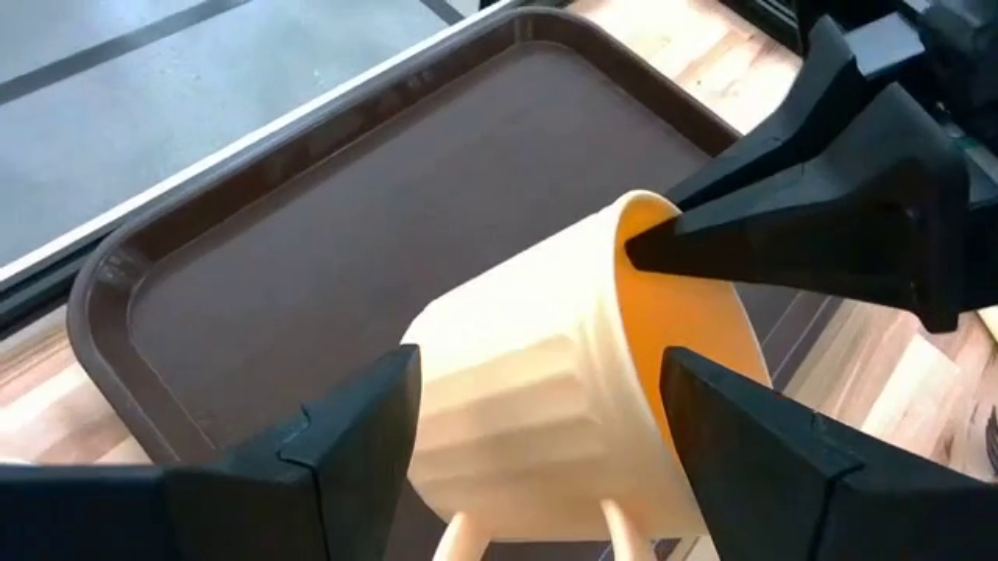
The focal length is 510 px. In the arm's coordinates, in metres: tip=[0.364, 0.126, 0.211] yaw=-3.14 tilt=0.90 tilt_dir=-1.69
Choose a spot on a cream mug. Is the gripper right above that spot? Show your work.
Cream mug: at (545, 388)
Where the gripper would land: (548, 373)
Offset right in the image ≈ -0.002 m
Offset up in the image ≈ -0.004 m
Image right, in the arm's axes = (cos(yaw), sin(yaw)) = (cos(-3.14), sin(-3.14)) = (-1.000, -0.002)
Image up, in the arm's axes = (-sin(yaw), cos(yaw)) = (0.002, -1.000)
Move = offset right × image right + offset up × image up = -0.002 × (-1.000, -0.002) + (-0.004) × (0.002, -1.000) = (0.002, 0.004) m
New position = tip + move = (0.364, 0.126) + (0.002, 0.004) = (0.366, 0.130) m
Distance to move = √(0.002² + 0.004²) = 0.004 m
Lined up (within 0.02 m)? 0.004 < 0.02, so yes
